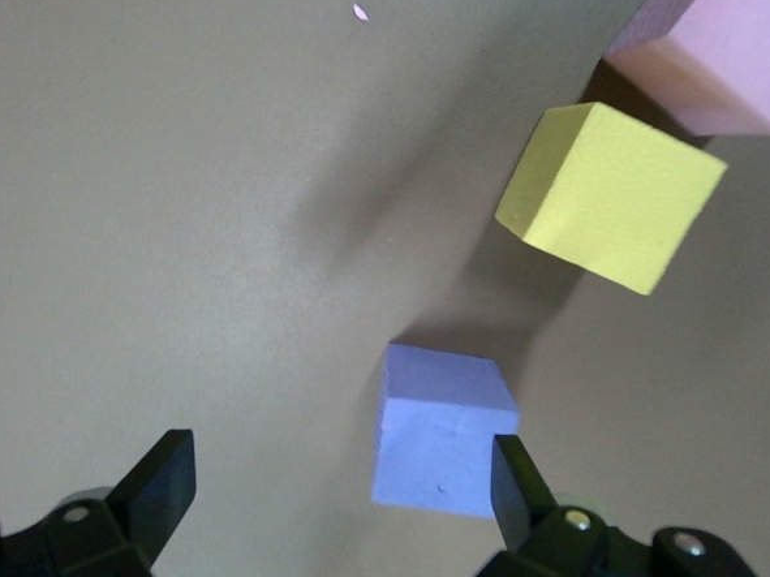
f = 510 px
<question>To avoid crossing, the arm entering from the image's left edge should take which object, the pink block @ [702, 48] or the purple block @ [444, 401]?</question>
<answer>the purple block</answer>
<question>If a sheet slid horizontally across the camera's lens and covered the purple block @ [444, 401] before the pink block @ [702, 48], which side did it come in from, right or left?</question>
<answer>left</answer>
